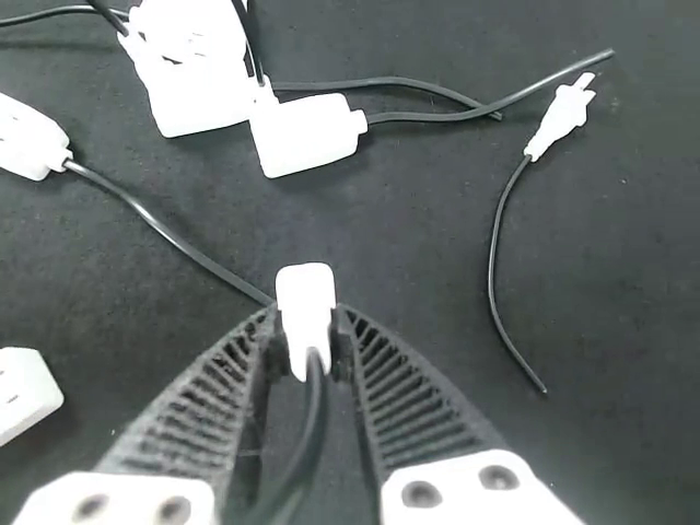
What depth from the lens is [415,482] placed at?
77mm

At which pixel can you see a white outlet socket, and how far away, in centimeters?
(308, 133), 24.0 centimeters

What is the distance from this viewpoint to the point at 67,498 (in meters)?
0.073

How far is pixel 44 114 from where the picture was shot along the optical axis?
25.8cm

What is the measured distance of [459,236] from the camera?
0.803 ft

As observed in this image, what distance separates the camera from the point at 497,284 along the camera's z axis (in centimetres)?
23.8

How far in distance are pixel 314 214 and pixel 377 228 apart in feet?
0.105

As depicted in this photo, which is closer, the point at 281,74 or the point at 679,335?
the point at 679,335

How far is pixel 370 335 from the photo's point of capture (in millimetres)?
120

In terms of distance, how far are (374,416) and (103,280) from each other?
18.3 centimetres

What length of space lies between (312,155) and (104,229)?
106mm

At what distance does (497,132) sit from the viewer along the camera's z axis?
0.264 metres

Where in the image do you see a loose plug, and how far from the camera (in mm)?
(560, 115), 252 mm

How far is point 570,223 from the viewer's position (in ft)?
0.816

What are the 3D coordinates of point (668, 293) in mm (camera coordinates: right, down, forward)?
(156, 18, 239)

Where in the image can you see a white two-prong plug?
(304, 299)

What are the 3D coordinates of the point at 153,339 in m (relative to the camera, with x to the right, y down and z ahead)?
(-0.086, 0.038, 0.225)

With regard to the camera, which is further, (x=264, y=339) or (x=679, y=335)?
(x=679, y=335)

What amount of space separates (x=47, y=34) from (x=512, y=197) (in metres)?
0.266

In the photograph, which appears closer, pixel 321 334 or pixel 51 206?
pixel 321 334
